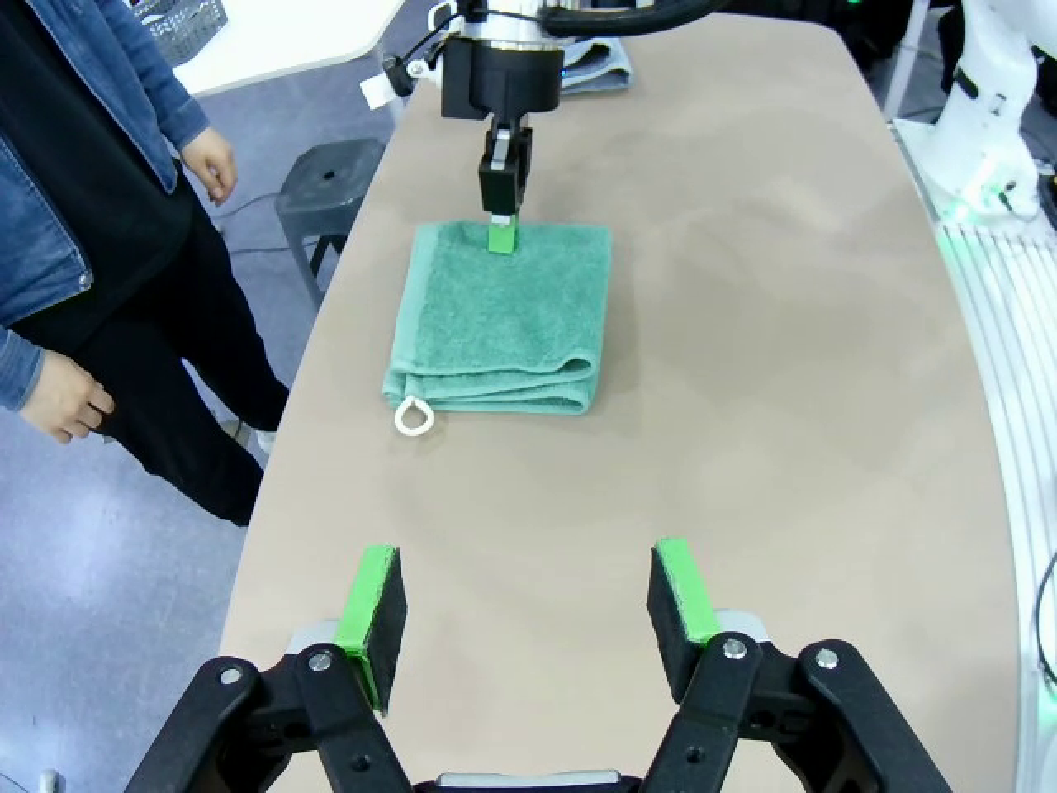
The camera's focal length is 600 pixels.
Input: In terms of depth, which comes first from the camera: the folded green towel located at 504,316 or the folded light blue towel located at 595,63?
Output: The folded green towel.
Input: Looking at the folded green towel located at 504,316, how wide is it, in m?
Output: ~0.169 meters.
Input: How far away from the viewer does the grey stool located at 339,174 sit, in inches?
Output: ~53.9 inches.
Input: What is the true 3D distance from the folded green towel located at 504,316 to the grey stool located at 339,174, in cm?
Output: ~112.0 centimeters.
